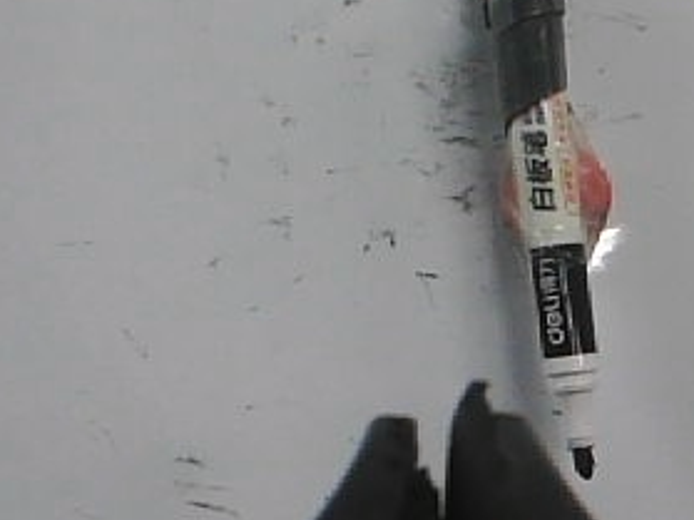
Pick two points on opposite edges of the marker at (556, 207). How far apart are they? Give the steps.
Real span ~ 2.6 cm
Endpoints: (510, 218), (607, 196)
Apparent span = sqrt((607 - 510)**2 + (218 - 196)**2) = 99 px
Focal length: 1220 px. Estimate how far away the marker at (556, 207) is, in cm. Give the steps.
Depth = focal length * real span / apparent span = 1220 * 2.6 / 99 = 32.0 cm
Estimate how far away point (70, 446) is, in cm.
33.3
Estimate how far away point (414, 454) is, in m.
0.120
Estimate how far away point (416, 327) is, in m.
0.332
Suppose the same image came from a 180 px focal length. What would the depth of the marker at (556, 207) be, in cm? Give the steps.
Depth = focal length * real span / apparent span = 180 * 2.6 / 99 = 4.7 cm
